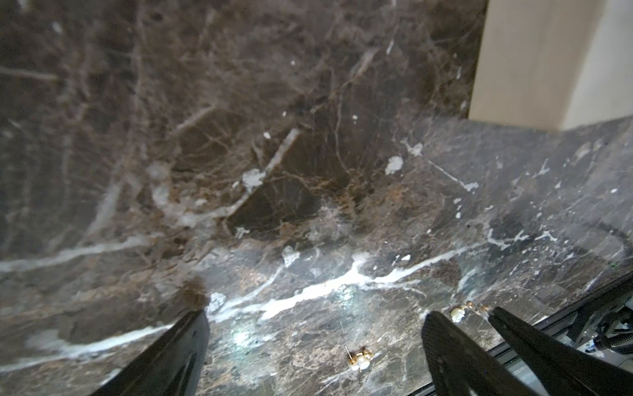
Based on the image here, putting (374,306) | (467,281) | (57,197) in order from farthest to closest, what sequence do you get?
(467,281), (374,306), (57,197)

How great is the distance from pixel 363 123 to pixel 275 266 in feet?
0.236

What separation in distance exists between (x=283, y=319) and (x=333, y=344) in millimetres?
45

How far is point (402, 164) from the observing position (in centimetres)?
10.5

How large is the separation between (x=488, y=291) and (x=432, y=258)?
3.36 inches

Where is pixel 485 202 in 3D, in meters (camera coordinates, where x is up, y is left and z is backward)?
(-0.003, -0.105, -0.134)

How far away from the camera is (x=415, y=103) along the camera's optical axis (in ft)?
0.311

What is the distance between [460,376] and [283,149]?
0.095 meters

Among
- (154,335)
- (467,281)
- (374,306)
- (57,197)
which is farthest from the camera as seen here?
(467,281)

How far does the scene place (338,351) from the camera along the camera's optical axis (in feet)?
0.478

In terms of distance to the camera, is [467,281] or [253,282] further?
[467,281]

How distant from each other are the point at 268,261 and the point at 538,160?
0.556ft

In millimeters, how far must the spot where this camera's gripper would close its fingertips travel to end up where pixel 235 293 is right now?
38

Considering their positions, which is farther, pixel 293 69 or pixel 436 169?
pixel 436 169

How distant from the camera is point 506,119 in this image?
3.50 inches

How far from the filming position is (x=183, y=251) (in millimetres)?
88

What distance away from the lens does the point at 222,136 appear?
0.077m

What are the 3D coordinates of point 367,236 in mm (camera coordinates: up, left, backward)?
(-19, -28, -115)

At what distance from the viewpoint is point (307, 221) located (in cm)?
10.1

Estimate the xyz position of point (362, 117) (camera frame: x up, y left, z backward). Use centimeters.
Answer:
(3.1, -2.0, -9.0)

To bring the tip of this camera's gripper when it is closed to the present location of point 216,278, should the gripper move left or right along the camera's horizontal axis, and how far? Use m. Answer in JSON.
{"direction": "left", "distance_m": 0.043}

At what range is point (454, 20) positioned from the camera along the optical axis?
86mm

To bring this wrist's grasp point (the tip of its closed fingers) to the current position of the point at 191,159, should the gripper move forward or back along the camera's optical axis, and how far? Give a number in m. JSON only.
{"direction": "back", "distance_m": 0.019}

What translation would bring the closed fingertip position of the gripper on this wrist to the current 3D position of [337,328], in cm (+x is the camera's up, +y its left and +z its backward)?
(-2.5, -1.5, -4.1)

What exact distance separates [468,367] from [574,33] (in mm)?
99

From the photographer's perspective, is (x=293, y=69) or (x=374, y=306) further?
(x=374, y=306)

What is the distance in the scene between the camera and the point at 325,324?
0.132 m
